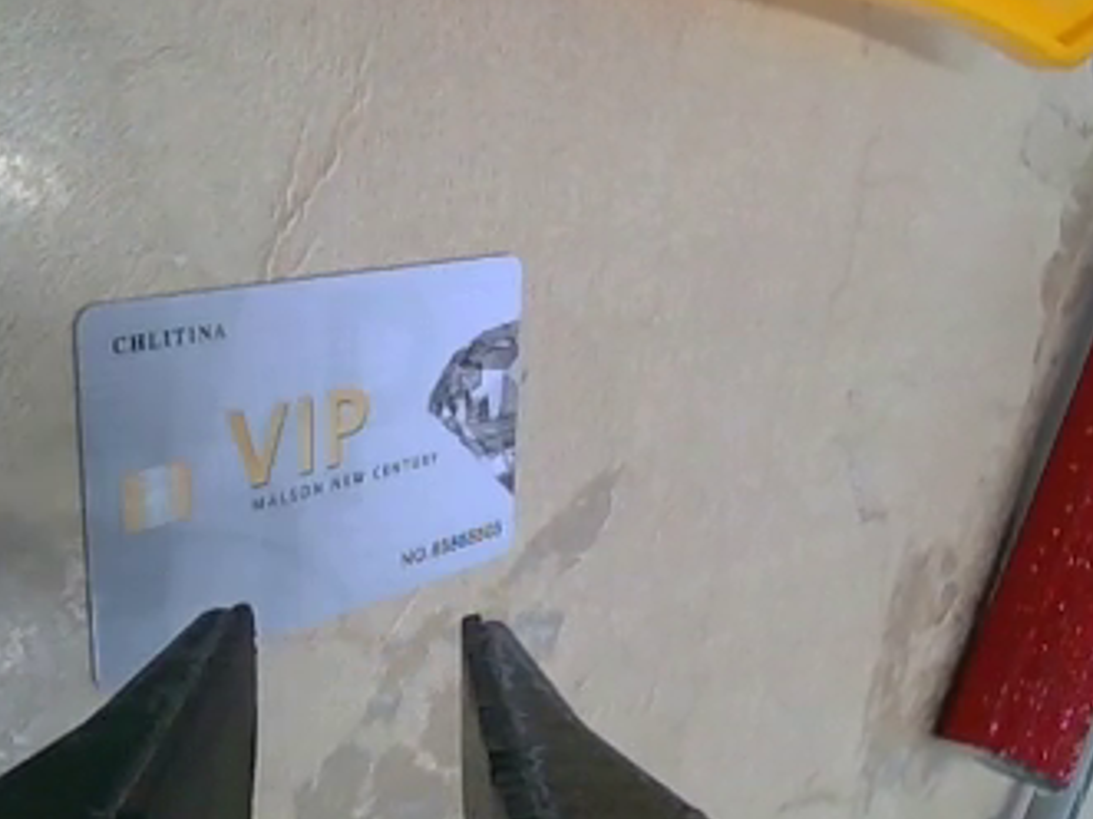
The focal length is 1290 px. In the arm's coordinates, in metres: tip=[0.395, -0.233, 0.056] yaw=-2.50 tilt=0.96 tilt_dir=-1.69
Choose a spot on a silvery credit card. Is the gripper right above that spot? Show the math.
Silvery credit card: pixel (295, 447)
Where the gripper would land: (151, 559)
Offset right in the image ≈ 0.026 m
Offset up in the image ≈ 0.012 m
Image right, in the arm's axes = (cos(yaw), sin(yaw)) = (cos(-2.50), sin(-2.50)) = (-0.801, -0.598)
Image up, in the arm's axes = (-sin(yaw), cos(yaw)) = (0.598, -0.801)
Move = offset right × image right + offset up × image up = 0.026 × (-0.801, -0.598) + 0.012 × (0.598, -0.801) = (-0.014, -0.025) m
New position = tip + move = (0.395, -0.233) + (-0.014, -0.025) = (0.381, -0.258) m
Distance to move = √((-0.014)² + (-0.025)²) = 0.029 m
Lined up (within 0.02 m)? 0.029 ≥ 0.02, so no
